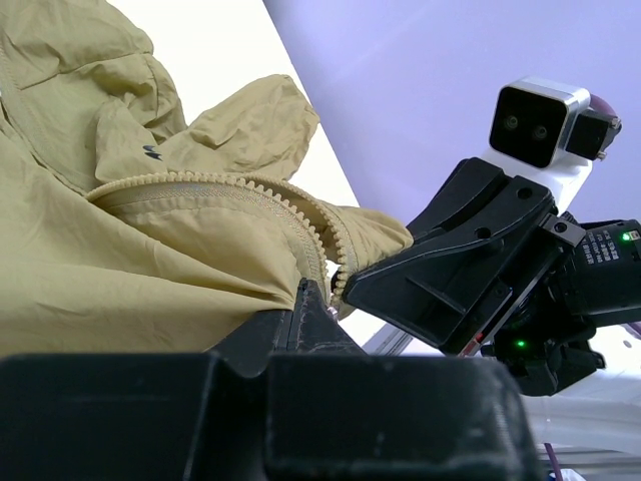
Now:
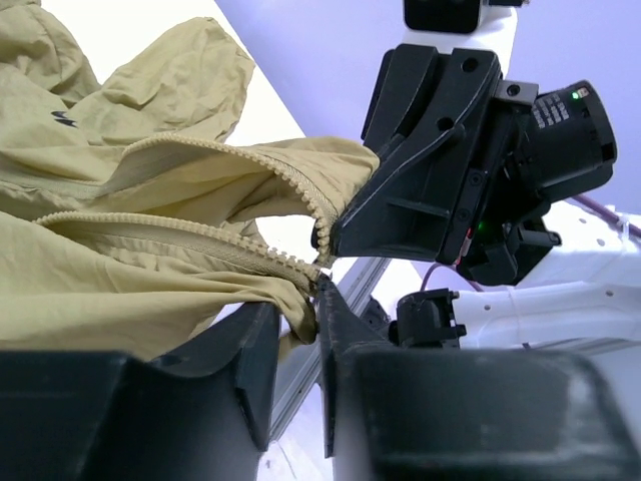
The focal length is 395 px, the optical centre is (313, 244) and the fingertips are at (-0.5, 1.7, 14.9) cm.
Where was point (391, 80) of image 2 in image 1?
[454, 183]
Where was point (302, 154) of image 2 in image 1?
[353, 216]
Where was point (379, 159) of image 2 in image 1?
[413, 241]
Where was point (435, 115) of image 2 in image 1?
[478, 223]
